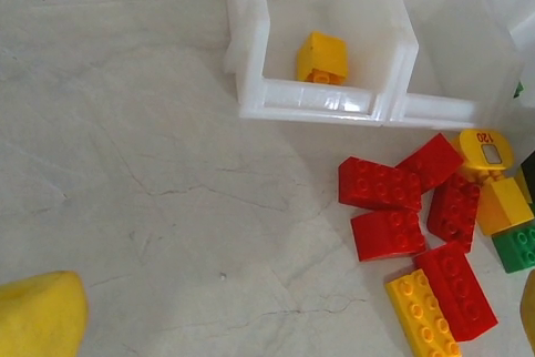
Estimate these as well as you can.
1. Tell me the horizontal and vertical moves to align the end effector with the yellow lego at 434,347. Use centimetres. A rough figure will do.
Right: 9 centimetres and down: 19 centimetres.
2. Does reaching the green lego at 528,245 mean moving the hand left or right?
Right.
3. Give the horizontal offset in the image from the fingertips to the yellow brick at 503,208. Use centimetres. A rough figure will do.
Right: 17 centimetres.
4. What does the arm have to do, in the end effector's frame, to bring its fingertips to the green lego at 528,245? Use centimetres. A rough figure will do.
Right: 19 centimetres, down: 18 centimetres and forward: 22 centimetres.
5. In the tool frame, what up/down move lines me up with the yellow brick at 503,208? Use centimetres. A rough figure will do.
Down: 14 centimetres.
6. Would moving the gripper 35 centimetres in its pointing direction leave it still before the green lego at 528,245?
No.
